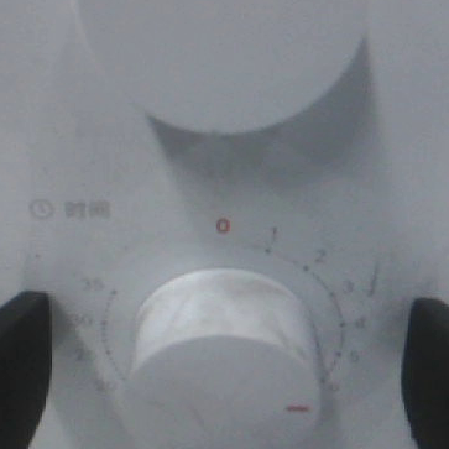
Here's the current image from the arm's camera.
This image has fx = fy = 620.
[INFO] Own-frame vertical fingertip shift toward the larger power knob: up
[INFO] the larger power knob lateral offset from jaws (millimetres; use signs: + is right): -2
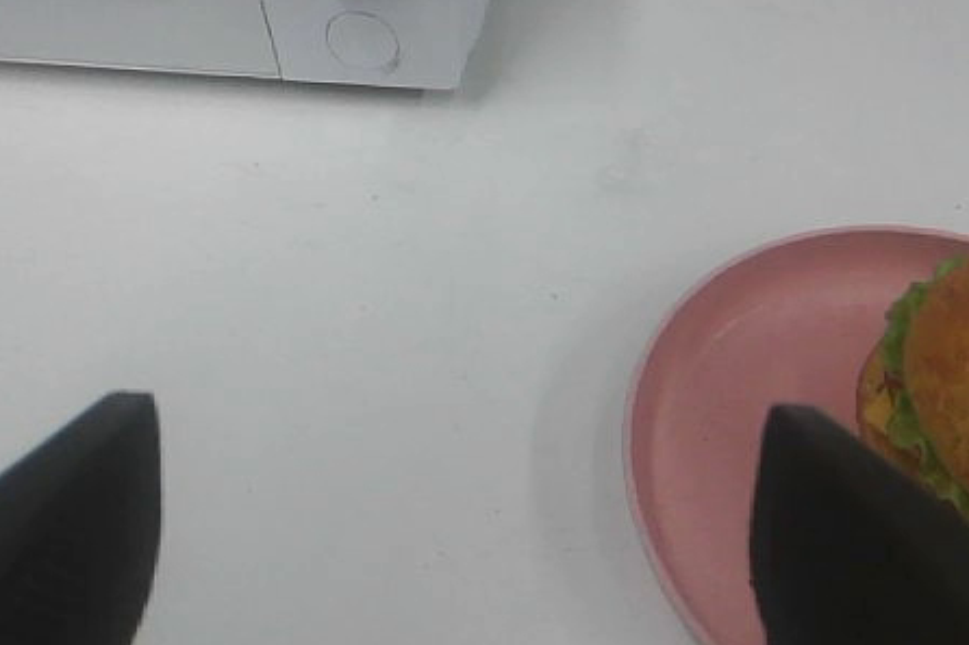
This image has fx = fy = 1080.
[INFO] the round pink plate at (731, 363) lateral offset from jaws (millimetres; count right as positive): 107
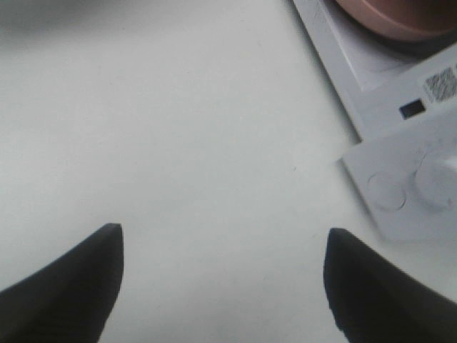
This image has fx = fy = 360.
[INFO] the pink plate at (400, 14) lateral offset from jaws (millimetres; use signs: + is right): 179
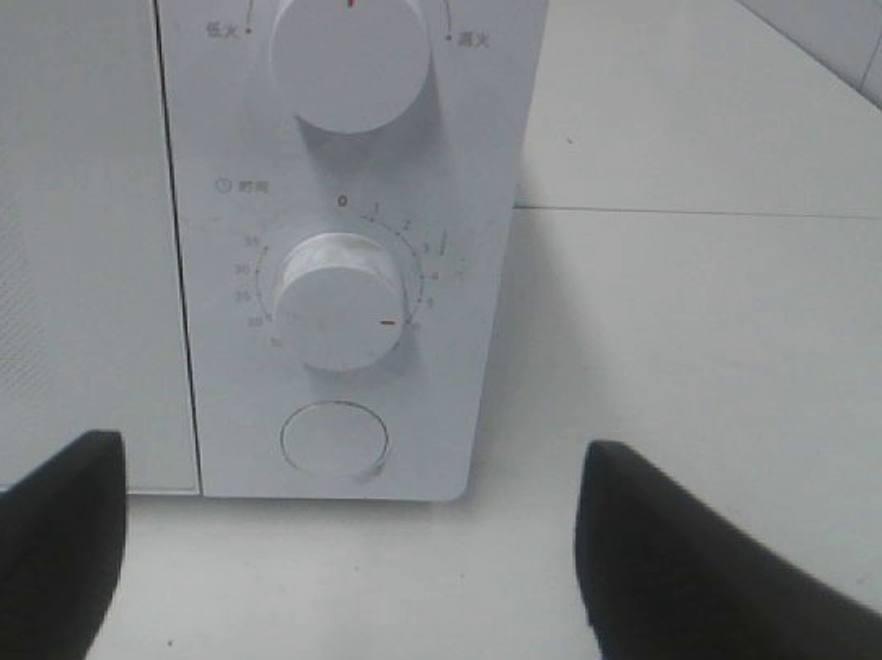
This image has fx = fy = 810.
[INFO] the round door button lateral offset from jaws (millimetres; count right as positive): -5
